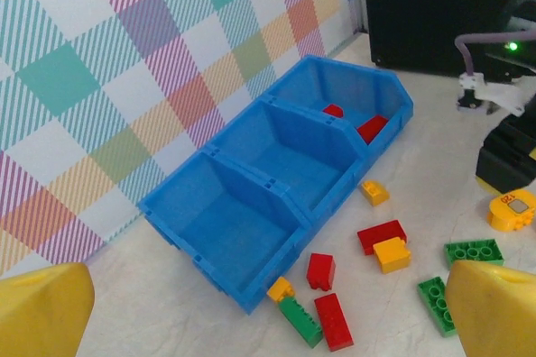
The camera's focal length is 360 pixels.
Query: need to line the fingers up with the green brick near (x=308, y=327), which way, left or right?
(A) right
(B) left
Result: A
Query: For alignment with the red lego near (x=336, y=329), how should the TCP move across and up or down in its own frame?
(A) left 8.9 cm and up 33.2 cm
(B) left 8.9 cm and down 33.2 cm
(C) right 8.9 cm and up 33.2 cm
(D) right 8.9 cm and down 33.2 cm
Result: D
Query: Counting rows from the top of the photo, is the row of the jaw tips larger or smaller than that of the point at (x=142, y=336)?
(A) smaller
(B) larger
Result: A
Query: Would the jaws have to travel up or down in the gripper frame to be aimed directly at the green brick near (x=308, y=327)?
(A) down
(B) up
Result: A
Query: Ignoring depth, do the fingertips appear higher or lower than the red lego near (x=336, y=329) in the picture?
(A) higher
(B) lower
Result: A
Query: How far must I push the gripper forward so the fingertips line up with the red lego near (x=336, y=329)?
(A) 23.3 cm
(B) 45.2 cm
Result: A
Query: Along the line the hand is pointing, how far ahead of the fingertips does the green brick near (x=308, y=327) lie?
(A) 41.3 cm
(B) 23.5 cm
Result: B
